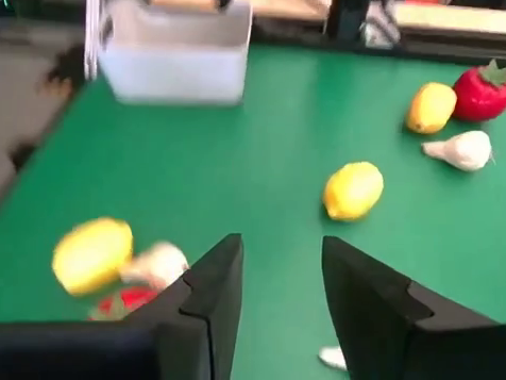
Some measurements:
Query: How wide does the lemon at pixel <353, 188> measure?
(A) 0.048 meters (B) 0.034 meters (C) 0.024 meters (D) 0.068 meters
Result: (D)
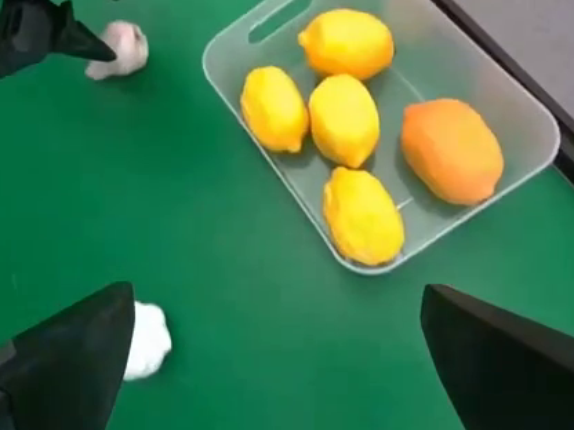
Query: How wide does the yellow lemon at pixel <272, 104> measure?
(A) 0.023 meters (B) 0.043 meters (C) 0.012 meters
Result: (B)
